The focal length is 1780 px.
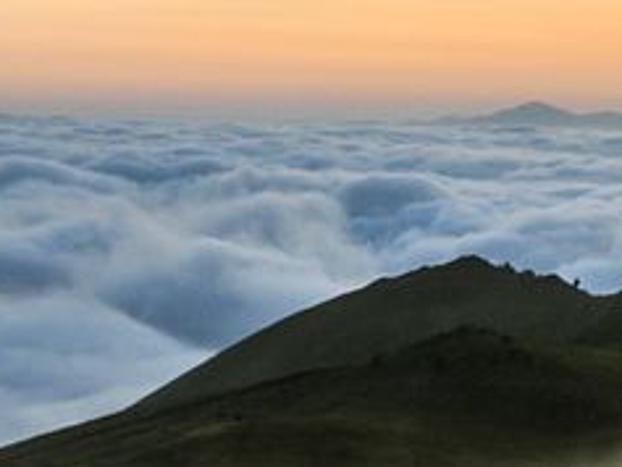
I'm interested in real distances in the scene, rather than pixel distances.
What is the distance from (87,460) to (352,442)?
9436mm

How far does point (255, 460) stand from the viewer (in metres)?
47.9

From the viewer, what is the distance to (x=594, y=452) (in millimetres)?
49269

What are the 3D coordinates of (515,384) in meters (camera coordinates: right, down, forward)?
(6.24, 4.61, 55.27)

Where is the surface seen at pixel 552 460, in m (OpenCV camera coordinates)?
(6.47, 6.10, 48.72)

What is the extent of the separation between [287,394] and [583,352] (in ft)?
33.0

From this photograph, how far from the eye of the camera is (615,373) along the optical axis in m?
55.9

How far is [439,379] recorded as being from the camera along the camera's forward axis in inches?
2244

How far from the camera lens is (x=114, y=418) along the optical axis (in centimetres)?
7293

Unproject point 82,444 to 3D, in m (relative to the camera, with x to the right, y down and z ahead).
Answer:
(-7.91, 7.31, 61.46)

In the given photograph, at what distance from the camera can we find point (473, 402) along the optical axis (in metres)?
54.3

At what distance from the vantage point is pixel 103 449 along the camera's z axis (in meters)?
57.3

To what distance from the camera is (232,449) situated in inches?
1937

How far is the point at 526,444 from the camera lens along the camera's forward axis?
50374 millimetres
